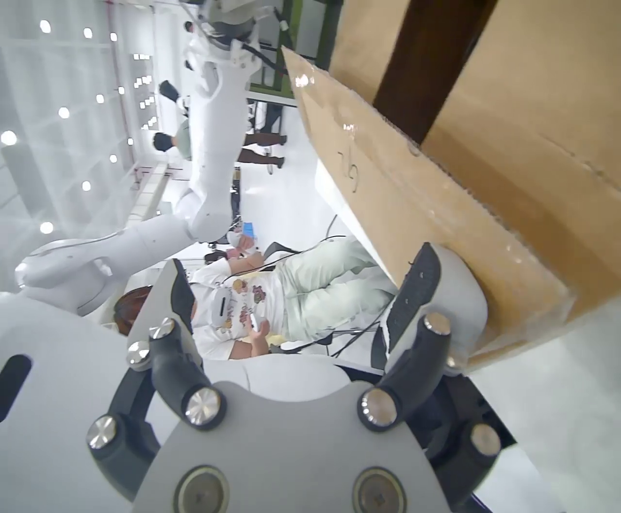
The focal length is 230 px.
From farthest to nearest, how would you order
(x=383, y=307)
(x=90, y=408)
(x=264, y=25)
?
(x=264, y=25) > (x=383, y=307) > (x=90, y=408)

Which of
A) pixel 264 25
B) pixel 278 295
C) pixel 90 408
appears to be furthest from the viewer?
pixel 264 25

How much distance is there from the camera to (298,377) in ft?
1.25

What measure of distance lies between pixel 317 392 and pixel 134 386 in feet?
1.20

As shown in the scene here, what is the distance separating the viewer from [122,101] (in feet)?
17.18

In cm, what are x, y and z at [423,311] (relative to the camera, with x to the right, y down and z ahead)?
(4.2, 2.2, 7.7)

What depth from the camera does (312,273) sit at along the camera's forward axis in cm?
97.3

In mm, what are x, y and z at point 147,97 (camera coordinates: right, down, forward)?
(-3674, -3617, 5341)

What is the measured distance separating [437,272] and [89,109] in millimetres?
6735

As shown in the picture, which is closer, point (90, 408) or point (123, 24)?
point (90, 408)

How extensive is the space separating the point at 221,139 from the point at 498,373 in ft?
1.66

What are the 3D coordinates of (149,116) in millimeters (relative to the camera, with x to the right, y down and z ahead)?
(-3725, -3264, 5548)

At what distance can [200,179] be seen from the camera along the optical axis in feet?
1.38

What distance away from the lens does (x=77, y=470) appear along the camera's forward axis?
0.19 metres

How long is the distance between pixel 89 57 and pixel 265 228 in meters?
5.04

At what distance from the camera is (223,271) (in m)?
1.10

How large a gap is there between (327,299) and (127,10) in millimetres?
7334

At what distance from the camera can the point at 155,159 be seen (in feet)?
19.63

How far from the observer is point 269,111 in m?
3.01

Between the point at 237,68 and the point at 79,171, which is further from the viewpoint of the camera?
the point at 79,171

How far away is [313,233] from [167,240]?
180.7 centimetres

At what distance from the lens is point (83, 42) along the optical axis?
397.7 cm
